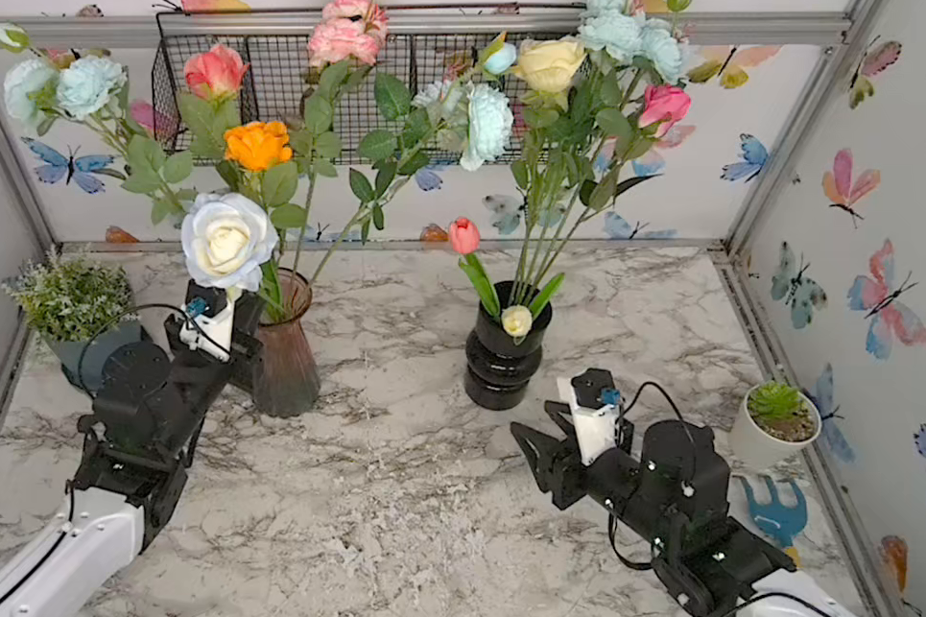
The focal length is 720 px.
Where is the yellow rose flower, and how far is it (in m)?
(547, 65), 0.785 m
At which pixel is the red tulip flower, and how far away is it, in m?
(465, 236), 0.823 m
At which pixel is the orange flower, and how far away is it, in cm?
(258, 145), 81.4 cm
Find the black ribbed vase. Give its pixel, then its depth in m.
(507, 337), 0.788 m
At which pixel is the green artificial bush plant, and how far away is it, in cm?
(71, 299), 93.4 cm
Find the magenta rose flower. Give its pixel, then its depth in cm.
(665, 105), 78.2 cm
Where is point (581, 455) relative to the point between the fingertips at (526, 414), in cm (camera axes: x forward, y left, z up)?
-9.9, -3.2, -2.7
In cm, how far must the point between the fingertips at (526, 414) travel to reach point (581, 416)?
11.3
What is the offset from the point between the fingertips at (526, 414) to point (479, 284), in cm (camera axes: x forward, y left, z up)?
8.9, 3.8, 14.8
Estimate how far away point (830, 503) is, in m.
0.961
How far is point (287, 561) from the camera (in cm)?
89.2
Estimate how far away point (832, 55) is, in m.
0.971
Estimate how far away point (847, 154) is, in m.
0.999
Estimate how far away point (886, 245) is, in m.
0.921
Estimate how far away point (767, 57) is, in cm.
100.6
